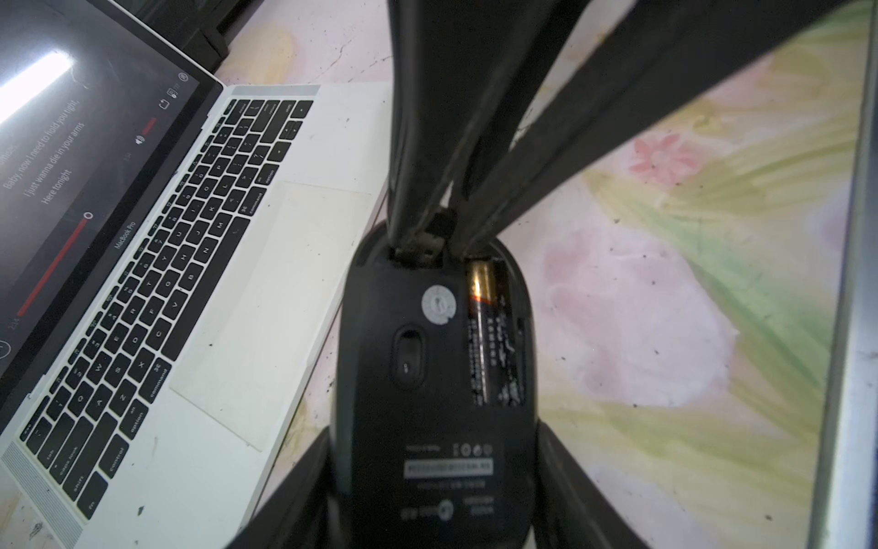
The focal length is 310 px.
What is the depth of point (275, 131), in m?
0.241
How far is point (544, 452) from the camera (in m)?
0.082
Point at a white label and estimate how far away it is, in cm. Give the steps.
Location: (452, 467)
Edges: (403, 469), (492, 467)
Apparent span = sqrt((492 - 403)**2 + (469 - 467)**2) = 89 px
Physical span ~ 2.3 cm
Depth = focal length * physical span / apparent span = 310 * 2.3 / 89 = 8.0 cm
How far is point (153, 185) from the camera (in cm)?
25.8
